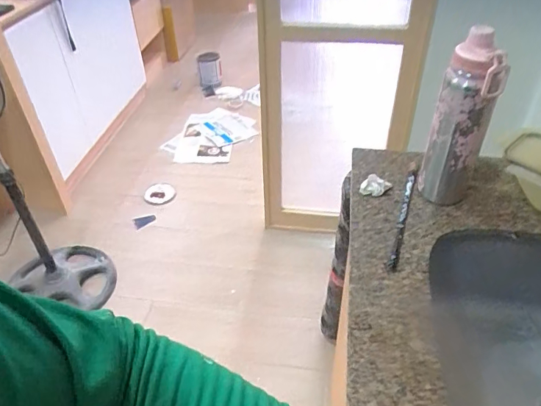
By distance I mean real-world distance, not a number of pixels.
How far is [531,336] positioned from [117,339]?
76.1cm

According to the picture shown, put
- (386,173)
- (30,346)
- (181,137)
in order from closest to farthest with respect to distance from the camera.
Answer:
(30,346), (386,173), (181,137)

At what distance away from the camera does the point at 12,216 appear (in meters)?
1.639

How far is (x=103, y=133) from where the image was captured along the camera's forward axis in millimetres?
2383

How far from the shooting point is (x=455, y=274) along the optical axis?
0.808 meters

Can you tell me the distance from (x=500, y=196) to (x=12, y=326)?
76.0 cm

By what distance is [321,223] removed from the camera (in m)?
2.015

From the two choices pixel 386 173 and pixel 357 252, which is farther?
pixel 386 173

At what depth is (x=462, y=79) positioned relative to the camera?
0.645 meters

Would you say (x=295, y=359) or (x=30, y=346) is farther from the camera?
(x=295, y=359)

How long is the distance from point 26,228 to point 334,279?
114.3 centimetres

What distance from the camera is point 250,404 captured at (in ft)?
0.999

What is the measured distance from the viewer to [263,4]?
4.547 ft

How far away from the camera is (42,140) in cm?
183.7

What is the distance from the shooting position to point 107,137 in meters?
2.369

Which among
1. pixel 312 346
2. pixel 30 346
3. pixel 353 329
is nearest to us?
pixel 30 346

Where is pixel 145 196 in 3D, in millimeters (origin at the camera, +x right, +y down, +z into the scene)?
(-612, -31, 2207)

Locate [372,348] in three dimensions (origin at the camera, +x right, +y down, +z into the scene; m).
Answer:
(0.124, 0.177, 0.546)

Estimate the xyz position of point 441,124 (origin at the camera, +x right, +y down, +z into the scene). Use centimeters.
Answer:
(25.9, -11.9, 68.2)

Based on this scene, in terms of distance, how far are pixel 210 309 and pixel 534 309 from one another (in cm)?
117.2

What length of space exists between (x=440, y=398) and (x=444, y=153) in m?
0.368

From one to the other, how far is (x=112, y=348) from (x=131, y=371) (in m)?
0.019

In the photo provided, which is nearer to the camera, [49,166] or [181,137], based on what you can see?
[49,166]
